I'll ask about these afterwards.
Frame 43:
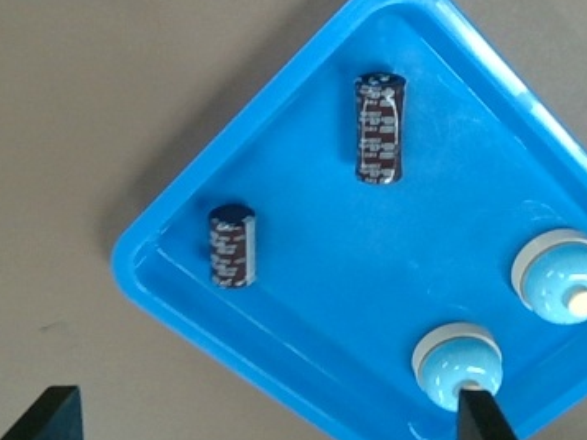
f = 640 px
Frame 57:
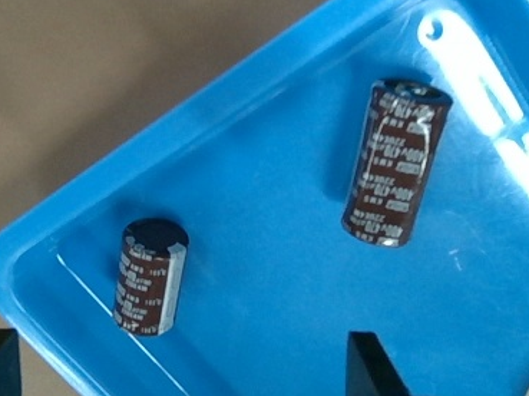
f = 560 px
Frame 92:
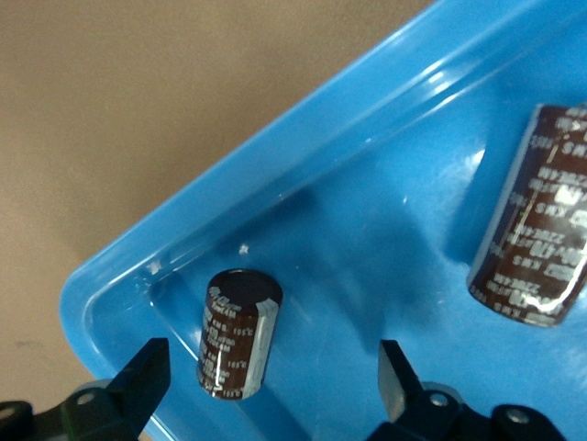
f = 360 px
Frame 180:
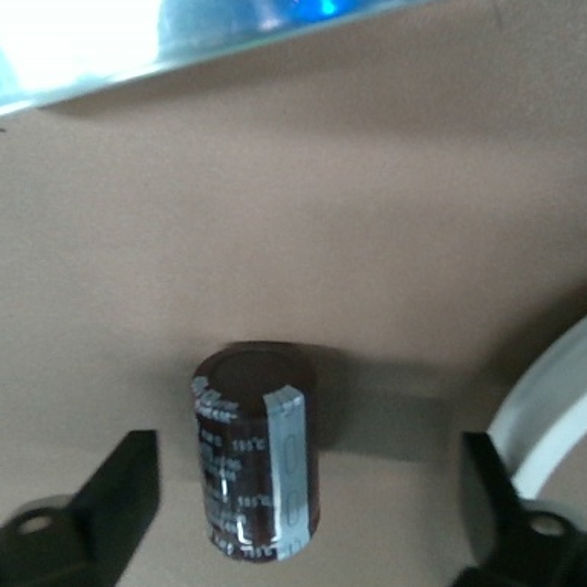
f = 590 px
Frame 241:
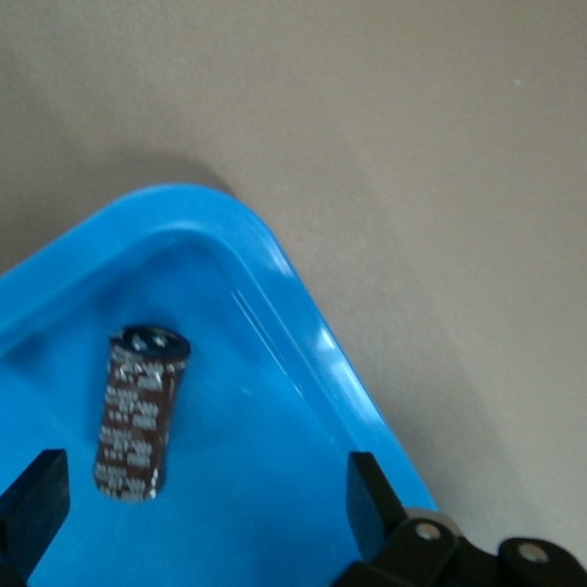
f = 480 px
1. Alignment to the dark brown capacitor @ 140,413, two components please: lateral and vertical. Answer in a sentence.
To face the dark brown capacitor @ 140,413 head-on, the hand should translate 0.024 m left and 0.021 m up.
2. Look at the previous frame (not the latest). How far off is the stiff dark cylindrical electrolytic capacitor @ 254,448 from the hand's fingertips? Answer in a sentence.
Distance from the claw tips to the stiff dark cylindrical electrolytic capacitor @ 254,448 is estimated at 0.040 m.
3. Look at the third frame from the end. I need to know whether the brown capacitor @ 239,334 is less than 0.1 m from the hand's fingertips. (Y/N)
Y
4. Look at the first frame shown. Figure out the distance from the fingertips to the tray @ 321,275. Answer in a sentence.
The gap from the gripper tips to the tray @ 321,275 is around 0.274 m.
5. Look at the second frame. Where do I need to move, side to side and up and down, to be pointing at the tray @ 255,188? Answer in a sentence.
To aim the arm at the tray @ 255,188, jog it 0.027 m right and 0.038 m up.
